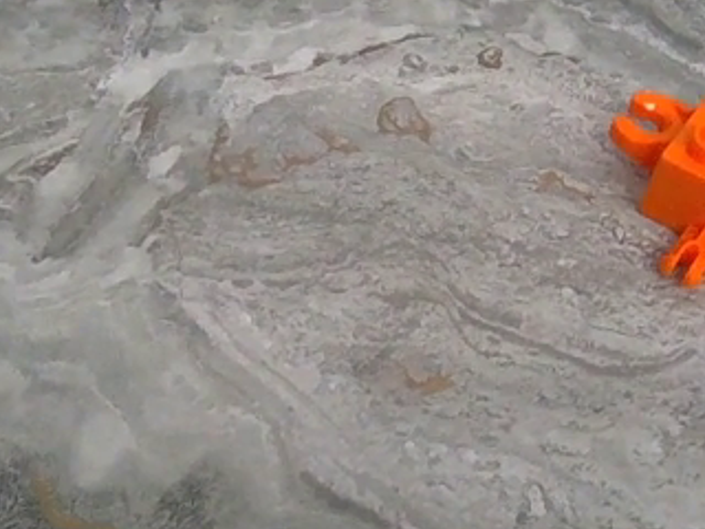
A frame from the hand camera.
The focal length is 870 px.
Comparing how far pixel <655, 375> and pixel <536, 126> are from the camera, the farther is pixel <536, 126>.
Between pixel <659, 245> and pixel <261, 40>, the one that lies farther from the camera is pixel <261, 40>.
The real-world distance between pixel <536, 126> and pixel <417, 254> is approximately 5.2 cm.
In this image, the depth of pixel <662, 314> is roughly 18.8 cm.
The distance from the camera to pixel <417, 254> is 19.6 cm.
